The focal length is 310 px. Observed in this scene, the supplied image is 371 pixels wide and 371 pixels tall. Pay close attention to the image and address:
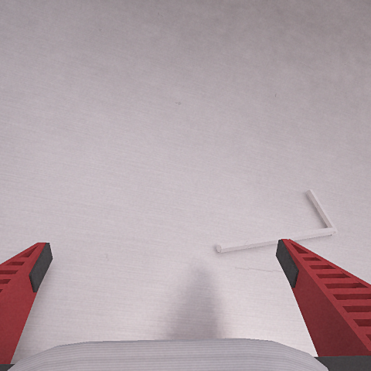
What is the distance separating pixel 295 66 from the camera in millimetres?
316

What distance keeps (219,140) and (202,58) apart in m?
0.096

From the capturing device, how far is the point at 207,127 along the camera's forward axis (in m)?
0.206

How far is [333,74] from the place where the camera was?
1.117 feet

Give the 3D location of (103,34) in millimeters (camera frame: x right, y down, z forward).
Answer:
(-60, -111, 226)

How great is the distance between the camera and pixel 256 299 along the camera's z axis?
0.471 feet

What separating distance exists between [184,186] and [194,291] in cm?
5.6

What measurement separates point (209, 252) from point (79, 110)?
0.105 meters

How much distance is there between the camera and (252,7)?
37.6 cm

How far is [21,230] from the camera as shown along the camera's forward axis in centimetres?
12.2

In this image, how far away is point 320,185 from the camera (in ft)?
0.701

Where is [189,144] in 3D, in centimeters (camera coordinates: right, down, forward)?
(0.2, -2.5, 19.0)

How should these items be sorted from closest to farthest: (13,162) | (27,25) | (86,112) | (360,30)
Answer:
(13,162) → (86,112) → (27,25) → (360,30)

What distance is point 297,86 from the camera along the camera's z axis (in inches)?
11.46

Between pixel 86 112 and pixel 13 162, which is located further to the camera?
pixel 86 112

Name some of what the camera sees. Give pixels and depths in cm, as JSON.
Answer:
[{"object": "hex key", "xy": [293, 235], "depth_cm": 17.1}]

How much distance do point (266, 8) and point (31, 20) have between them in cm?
29.6

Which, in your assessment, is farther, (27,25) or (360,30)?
(360,30)
